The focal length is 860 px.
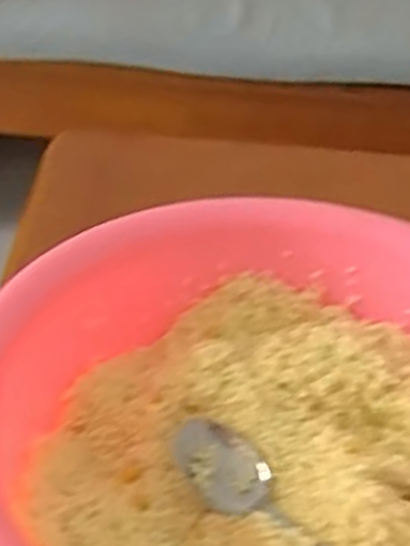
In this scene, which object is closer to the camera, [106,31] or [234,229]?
[234,229]

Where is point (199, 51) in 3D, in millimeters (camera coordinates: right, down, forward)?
(-8, -310, 1204)

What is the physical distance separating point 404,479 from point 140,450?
149 millimetres

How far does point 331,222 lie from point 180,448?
0.608 ft

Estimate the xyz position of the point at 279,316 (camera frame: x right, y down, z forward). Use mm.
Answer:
(50, 29, 574)

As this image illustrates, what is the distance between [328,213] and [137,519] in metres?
0.233

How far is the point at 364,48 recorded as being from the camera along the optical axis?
119.3 centimetres

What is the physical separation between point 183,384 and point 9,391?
10.1cm

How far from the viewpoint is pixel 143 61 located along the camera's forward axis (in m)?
1.202

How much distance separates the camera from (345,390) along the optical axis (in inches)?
20.19

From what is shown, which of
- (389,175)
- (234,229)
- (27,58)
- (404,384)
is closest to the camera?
(404,384)

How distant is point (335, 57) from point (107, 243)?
76.3 cm

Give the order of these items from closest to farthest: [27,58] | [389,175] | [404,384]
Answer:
1. [404,384]
2. [389,175]
3. [27,58]

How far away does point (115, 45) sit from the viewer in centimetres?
120.1

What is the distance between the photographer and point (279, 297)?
58.0cm

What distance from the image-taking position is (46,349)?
1.674 ft

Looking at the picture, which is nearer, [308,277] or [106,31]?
[308,277]

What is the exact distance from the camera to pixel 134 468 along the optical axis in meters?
0.496

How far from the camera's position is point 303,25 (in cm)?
120.9

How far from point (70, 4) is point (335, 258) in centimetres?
79.7

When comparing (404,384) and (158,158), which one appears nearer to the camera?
(404,384)

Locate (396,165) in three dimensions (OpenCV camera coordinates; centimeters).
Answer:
(18.7, -10.5, 84.3)

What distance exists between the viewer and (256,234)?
0.573 metres
